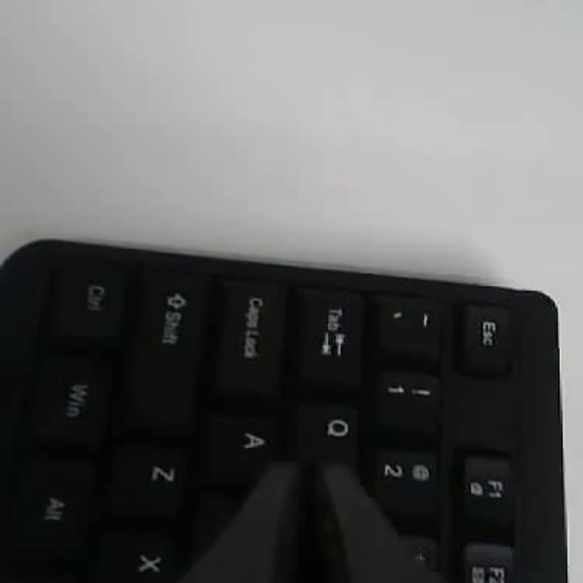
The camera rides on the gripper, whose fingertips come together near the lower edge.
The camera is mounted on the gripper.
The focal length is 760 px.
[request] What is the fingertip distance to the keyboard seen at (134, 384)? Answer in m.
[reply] 0.069
